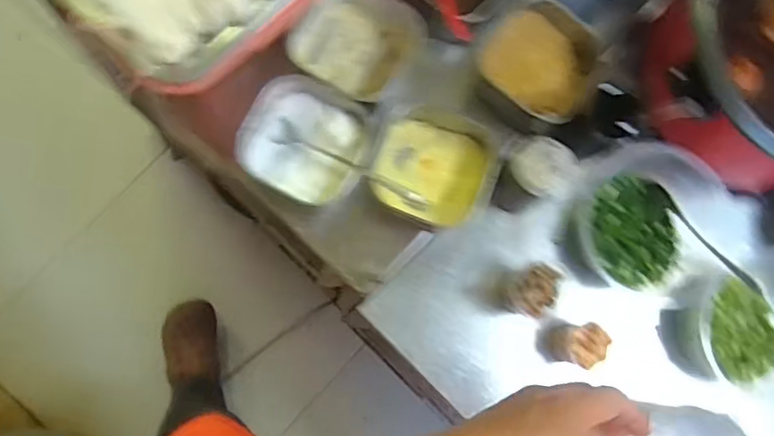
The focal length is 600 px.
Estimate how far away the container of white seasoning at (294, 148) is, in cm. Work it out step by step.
Opposite edges: (248, 111), (362, 174)
Real span ≈ 12.0 cm
Apparent span = √((362 − 248)² + (174 − 111)²) = 130 px
Distance = focal length × real span / apparent span = 600 × 12.0 / 130 = 55.4 cm
